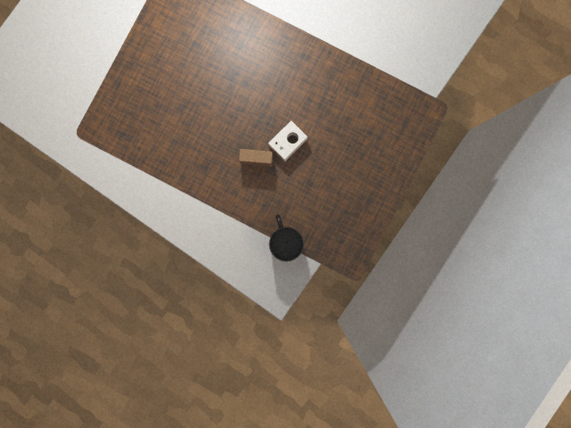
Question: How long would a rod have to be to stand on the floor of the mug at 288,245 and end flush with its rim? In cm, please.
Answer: 5.3 centimeters

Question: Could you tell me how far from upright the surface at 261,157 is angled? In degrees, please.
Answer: 89°

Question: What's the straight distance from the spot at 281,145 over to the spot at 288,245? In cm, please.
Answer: 21.2 centimeters

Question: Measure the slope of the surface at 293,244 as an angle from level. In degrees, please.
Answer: 0°

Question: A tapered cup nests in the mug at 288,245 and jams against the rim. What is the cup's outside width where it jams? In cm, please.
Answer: 6.5 centimeters

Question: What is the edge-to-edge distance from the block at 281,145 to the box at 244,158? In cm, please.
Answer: 0.8 centimeters

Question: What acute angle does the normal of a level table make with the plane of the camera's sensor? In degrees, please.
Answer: 88°

